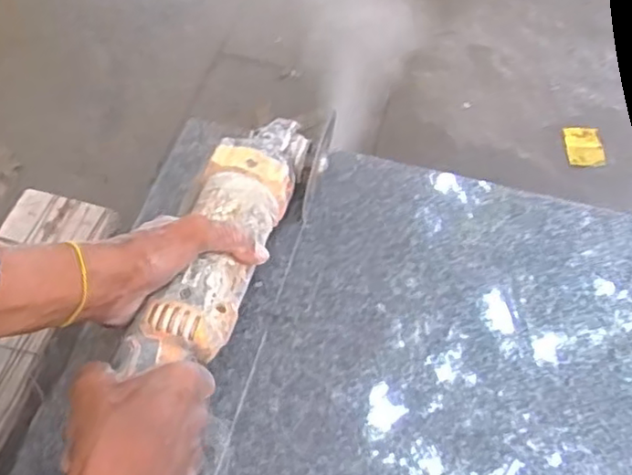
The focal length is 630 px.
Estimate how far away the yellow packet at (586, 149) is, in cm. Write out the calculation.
Edge pixels: (564, 147), (603, 147)
Physical span ≈ 5.2 cm
Apparent span = 603 − 564 = 39 px
Distance = focal length × physical span ÷ apparent span = 630 × 5.2 ÷ 39 = 84.0 cm
